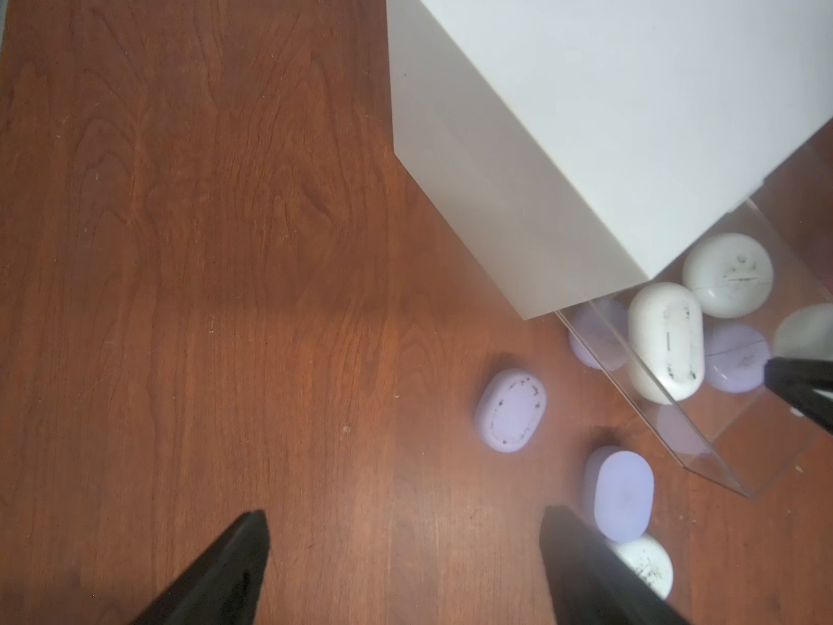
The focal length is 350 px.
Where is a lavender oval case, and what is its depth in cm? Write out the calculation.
Location: (514, 402)
Opposite edges: (491, 448), (528, 373)
Size in the image = √((528 − 491)² + (448 − 373)²) = 84 px
Physical size ≈ 5.6 cm
Depth = focal length × physical size / size in the image = 350 × 5.6 / 84 = 23.3 cm
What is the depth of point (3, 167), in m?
0.287
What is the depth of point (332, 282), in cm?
28.0
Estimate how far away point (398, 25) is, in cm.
16.4
